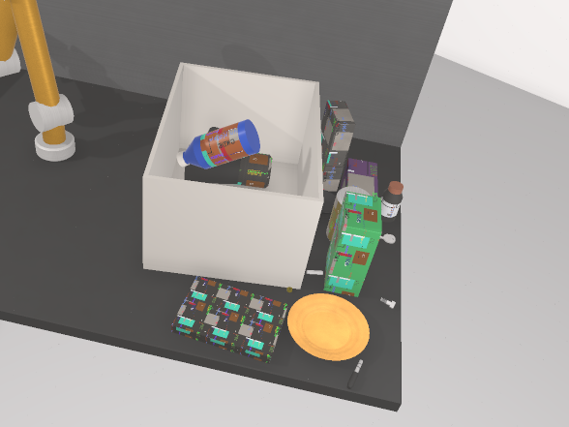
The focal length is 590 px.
the bottle at (391, 201) observed depth ... 1.28 meters
the point at (250, 278) observed depth ... 1.11 meters
the book at (230, 319) observed depth ... 1.02 meters
the box at (335, 141) observed depth ... 1.27 meters
the point at (291, 140) observed depth ... 1.38 meters
the point at (246, 67) observed depth ... 1.52 meters
